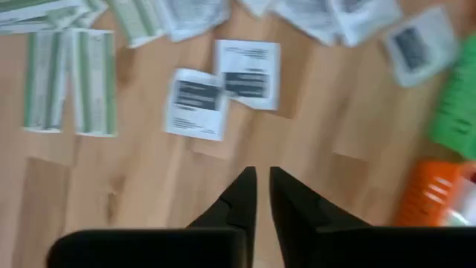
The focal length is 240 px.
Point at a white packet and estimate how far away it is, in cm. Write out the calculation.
Pixel: (197, 101)
Edge pixels: (192, 136), (202, 72)
Span in pixels = √((202 − 192)² + (136 − 72)²) = 65 px
Actual span ≈ 5.5 cm
Distance from the camera = focal length × actual span ÷ span in pixels = 240 × 5.5 ÷ 65 = 20.3 cm
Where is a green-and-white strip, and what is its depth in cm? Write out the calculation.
Pixel: (93, 64)
Edge pixels: (92, 30), (95, 135)
Span in pixels = √((95 − 92)² + (135 − 30)²) = 105 px
Actual span ≈ 8.8 cm
Distance from the camera = focal length × actual span ÷ span in pixels = 240 × 8.8 ÷ 105 = 20.1 cm
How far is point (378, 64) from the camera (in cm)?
20.6
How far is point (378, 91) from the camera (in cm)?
21.1
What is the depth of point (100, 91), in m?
0.20
